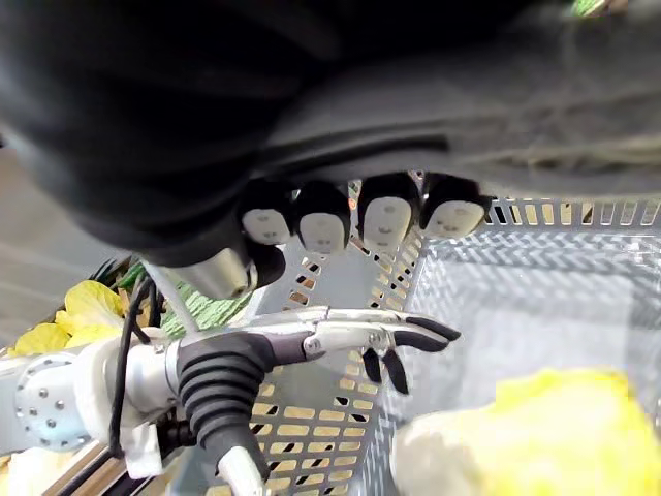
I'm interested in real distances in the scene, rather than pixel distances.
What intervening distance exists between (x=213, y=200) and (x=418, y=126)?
0.047 m

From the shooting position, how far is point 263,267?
106 mm

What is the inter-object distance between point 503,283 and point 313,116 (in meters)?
0.328

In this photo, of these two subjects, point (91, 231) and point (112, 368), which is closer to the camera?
point (91, 231)

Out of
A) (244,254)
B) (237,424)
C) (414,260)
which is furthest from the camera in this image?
(414,260)

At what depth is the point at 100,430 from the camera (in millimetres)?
185

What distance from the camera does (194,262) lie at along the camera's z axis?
0.275 ft

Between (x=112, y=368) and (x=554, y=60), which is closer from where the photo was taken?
(x=554, y=60)

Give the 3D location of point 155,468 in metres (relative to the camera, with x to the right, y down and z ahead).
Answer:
(-0.104, 0.130, 0.195)

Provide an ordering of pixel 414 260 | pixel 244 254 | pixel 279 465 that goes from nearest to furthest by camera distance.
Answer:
1. pixel 244 254
2. pixel 279 465
3. pixel 414 260

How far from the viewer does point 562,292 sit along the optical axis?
0.294m

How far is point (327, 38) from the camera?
52 millimetres

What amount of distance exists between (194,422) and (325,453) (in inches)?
6.15

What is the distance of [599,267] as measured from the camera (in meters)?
0.284

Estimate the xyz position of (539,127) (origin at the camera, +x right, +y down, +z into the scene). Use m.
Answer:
(0.043, -0.026, 0.061)

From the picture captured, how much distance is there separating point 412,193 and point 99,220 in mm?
72

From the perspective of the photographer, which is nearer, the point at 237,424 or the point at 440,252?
the point at 237,424

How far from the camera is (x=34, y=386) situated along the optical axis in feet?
0.622

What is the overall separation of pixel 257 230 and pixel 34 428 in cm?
22.0

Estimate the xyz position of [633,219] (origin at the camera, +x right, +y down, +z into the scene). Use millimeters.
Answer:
(256, -33, 253)

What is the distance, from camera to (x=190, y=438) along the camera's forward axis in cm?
20.6

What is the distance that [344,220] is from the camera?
8.7 cm

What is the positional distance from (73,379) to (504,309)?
0.358 metres
